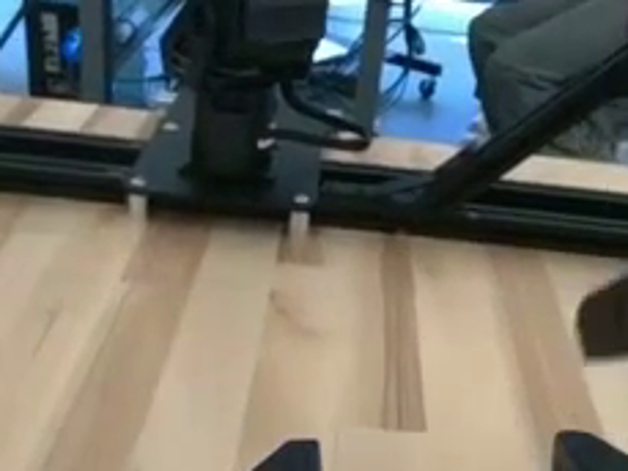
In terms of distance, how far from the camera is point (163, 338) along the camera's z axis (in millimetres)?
478

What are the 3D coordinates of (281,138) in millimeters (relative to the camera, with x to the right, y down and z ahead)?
(-23, -70, 664)

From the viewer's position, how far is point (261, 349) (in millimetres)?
478

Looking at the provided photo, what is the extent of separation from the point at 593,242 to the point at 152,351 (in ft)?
1.069

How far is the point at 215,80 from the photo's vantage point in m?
0.579

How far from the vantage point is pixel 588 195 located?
2.144 ft

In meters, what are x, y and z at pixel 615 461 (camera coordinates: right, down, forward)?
(0.033, 0.024, 0.093)

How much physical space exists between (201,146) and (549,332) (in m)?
0.259

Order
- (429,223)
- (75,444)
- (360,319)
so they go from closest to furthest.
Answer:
(75,444)
(360,319)
(429,223)

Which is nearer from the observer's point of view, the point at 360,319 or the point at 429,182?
the point at 360,319

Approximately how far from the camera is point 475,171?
61.5 cm

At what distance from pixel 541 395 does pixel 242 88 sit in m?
0.275

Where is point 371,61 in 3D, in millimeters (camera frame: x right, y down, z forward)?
(133, -392, 2063)

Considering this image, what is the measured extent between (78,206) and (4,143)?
8.9 centimetres

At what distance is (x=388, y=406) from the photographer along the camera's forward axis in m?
0.441

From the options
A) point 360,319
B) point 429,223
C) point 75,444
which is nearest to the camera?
point 75,444

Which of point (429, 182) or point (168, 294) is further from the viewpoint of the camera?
point (429, 182)

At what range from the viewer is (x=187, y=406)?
0.427 metres

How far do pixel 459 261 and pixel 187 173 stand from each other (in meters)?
0.193

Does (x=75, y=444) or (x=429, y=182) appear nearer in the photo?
(x=75, y=444)

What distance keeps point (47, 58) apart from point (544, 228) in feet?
7.328

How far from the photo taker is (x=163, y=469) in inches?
15.18

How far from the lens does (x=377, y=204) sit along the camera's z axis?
2.031ft
